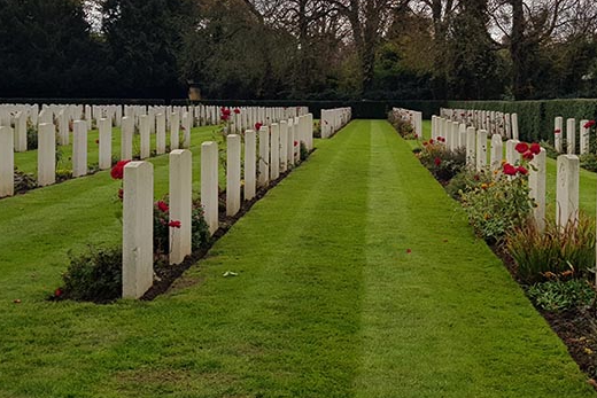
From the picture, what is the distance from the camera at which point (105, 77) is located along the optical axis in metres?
57.6

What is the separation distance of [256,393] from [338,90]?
51.0 meters

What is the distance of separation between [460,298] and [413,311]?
557mm

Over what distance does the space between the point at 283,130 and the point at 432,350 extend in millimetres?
11709

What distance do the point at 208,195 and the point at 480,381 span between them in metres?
5.03

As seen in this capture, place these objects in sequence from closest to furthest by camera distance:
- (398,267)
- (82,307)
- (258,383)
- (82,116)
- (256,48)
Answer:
(258,383), (82,307), (398,267), (82,116), (256,48)

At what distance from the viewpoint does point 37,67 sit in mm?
56277

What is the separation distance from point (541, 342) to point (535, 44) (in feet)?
116

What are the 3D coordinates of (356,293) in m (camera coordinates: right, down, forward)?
(0.48, 0.77, 6.76)

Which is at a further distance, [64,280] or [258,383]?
[64,280]

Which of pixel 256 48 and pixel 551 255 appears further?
pixel 256 48

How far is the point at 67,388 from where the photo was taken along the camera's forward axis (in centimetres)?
460

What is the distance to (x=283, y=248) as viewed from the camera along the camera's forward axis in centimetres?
857

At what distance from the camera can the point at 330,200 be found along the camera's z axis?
1228cm

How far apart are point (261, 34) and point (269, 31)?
2.19 feet

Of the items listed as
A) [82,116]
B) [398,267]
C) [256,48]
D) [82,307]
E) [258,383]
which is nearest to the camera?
[258,383]

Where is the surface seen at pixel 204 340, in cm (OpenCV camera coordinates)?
(-61, 92, 547)

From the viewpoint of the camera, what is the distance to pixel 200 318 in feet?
19.6

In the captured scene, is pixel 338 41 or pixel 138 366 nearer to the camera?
pixel 138 366

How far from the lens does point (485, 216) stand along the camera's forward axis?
30.1 feet

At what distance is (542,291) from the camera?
6550 millimetres

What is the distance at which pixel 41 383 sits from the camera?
467 centimetres

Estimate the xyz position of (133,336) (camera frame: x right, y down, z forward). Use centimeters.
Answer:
(-107, 90, 551)
